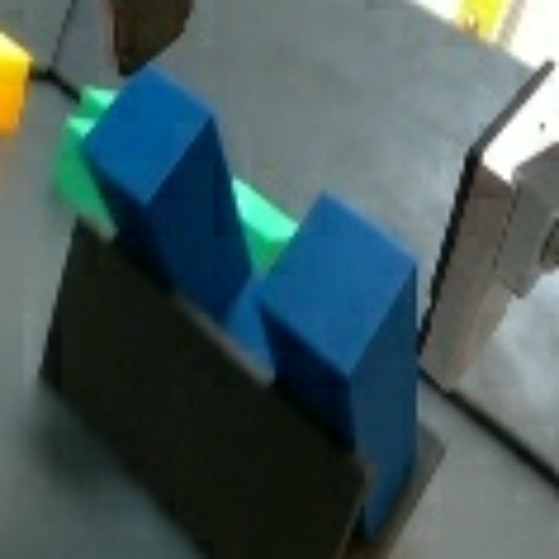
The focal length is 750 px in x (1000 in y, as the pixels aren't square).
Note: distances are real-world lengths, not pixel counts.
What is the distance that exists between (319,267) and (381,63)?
1.223 feet

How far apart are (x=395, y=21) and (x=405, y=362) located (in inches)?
15.09

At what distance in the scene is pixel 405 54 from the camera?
0.539 meters

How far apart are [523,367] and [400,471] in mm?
198

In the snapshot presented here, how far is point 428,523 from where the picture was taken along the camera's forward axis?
0.307 metres

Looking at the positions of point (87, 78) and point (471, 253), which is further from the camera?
point (87, 78)

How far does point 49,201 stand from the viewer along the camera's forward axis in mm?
395

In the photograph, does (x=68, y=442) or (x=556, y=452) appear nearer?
(x=68, y=442)

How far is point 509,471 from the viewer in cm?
38.9

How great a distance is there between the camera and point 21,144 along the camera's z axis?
44.3 centimetres

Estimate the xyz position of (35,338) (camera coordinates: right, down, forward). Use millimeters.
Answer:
(-94, 17, 281)

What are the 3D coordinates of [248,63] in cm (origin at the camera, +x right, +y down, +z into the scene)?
(-2.4, -12.0, 55.9)

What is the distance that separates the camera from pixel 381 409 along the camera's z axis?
0.678ft

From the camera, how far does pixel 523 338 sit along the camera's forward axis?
432 millimetres

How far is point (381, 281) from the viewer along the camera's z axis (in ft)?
0.607

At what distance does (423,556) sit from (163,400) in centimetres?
11.8
